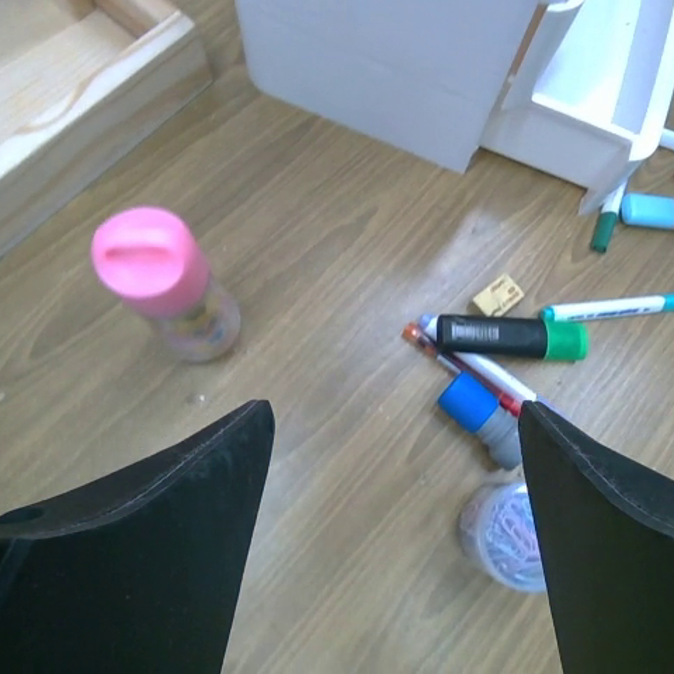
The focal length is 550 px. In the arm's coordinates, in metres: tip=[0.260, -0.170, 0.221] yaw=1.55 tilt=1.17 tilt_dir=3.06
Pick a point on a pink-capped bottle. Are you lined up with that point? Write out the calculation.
Pink-capped bottle: at (148, 256)
Where the gripper would land if lowered straight down: (361, 467)
Offset right in the image ≈ -0.097 m
Offset up in the image ≈ 0.076 m
Image right, in the arm's axes = (cos(yaw), sin(yaw)) = (cos(1.55), sin(1.55)) = (0.021, 1.000)
Image up, in the arm's axes = (-sin(yaw), cos(yaw)) = (-1.000, 0.021)
Move = offset right × image right + offset up × image up = -0.097 × (0.021, 1.000) + 0.076 × (-1.000, 0.021) = (-0.078, -0.095) m
Target = tip + move = (0.260, -0.170) + (-0.078, -0.095) = (0.182, -0.265) m
Distance to move = √((-0.078)² + (-0.095)²) = 0.123 m
Lined up (within 0.02 m)? 0.123 ≥ 0.02, so no
